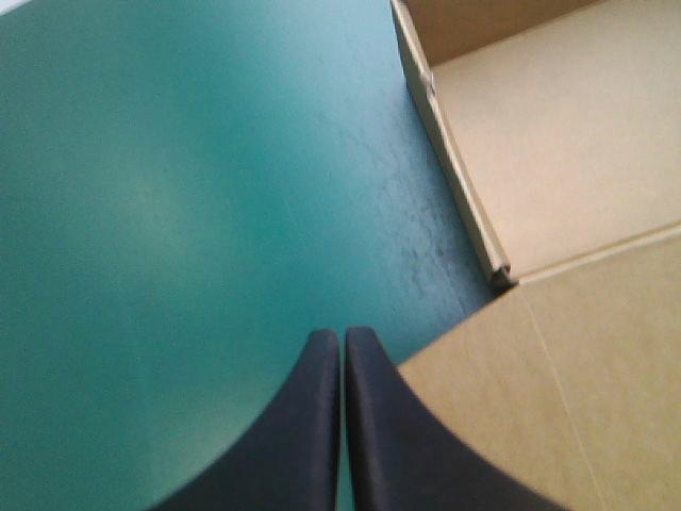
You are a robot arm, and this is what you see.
Input: distance camera point (150,226)
Output: 16.8 inches
Input: Which is farther from the spot the photo was taken from, point (55,221) or point (527,145)?
Output: Point (55,221)
Input: What distance separates point (158,292) from the camera?
Output: 16.2 inches
Input: Point (150,226) to point (158,292), how far?
Output: 2.1 inches
